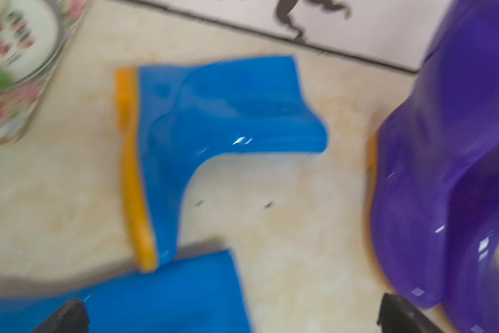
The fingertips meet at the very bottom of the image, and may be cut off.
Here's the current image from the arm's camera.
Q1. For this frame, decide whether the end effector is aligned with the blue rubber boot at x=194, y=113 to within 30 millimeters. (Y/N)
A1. N.

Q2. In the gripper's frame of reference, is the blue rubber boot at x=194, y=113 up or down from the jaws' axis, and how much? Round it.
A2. In the gripper frame, the vertical correction needed to align with the blue rubber boot at x=194, y=113 is 5 centimeters down.

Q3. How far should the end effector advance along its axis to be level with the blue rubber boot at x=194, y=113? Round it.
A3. The fingertips would come level with the blue rubber boot at x=194, y=113 after a forward move of 31 centimeters.

